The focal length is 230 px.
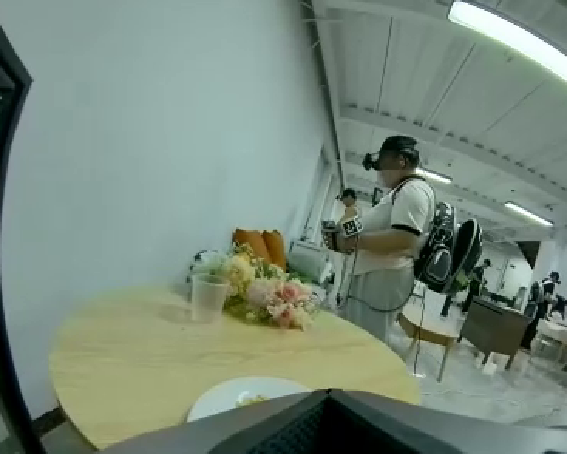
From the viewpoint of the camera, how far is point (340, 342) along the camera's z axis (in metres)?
0.41

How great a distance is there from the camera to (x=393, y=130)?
320.4cm

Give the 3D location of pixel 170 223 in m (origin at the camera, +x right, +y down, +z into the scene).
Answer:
(-0.565, -0.033, 1.157)

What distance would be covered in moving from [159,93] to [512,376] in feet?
13.21

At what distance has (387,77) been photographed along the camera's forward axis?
2.48 meters

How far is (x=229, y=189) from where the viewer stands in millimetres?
1604

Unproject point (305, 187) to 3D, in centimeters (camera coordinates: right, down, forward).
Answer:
(30.4, -57.6, 341.8)

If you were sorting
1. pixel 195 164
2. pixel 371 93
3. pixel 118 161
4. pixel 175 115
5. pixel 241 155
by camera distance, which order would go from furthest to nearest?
1. pixel 371 93
2. pixel 241 155
3. pixel 195 164
4. pixel 175 115
5. pixel 118 161

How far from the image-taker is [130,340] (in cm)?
26.7

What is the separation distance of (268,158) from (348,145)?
2.97m

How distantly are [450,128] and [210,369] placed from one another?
3.87 meters

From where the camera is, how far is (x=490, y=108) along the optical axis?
2.03 m

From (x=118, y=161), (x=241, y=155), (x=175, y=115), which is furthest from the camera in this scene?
(x=241, y=155)

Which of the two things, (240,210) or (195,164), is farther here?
(240,210)

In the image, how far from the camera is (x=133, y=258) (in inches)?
38.11

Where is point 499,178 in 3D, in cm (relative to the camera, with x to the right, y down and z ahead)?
(363.0, -105.5, 306.3)

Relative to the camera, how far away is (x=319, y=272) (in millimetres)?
2542

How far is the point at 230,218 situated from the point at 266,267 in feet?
4.14

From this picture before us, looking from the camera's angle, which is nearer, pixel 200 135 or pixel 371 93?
pixel 200 135

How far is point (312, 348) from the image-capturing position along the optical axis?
36.1cm

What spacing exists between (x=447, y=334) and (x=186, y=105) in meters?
2.28

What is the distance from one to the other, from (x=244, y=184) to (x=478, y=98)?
267.6 centimetres

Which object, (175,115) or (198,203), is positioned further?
(198,203)
